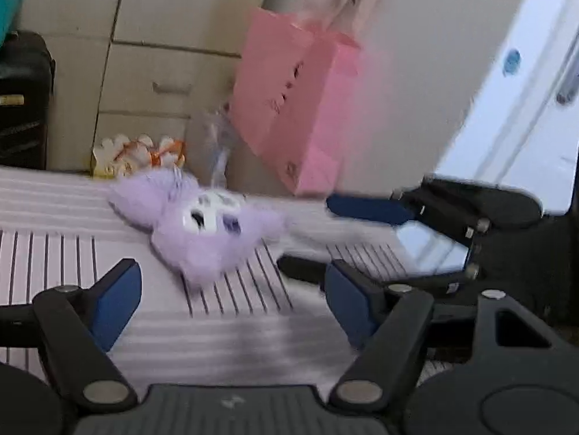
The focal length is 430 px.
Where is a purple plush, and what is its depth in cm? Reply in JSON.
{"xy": [206, 233], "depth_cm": 25.1}
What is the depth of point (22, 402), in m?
0.054
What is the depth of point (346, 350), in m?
0.257
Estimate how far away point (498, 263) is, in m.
0.183
